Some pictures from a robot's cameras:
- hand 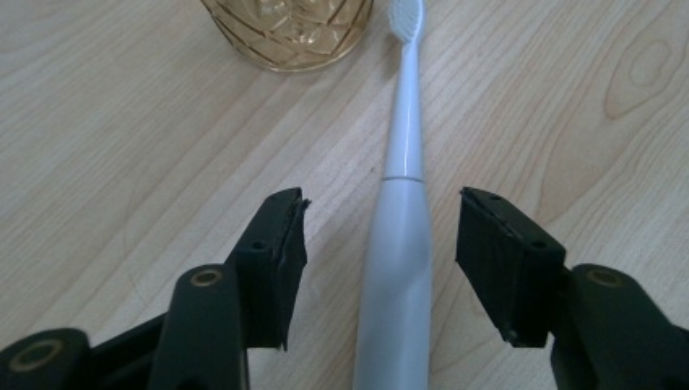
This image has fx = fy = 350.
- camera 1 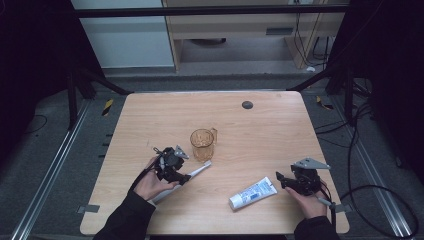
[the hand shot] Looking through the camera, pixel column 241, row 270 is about 7.2 cm away.
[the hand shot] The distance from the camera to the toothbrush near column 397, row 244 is 12.9 cm.
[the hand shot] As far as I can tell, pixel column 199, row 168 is 14.9 cm from the camera.
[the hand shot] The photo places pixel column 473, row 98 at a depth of 15.1 cm.
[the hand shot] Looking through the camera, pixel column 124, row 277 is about 14.2 cm away.
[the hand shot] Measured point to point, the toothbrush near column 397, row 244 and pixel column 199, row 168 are 8.8 cm apart.
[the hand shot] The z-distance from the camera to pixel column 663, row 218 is 14.0 cm.
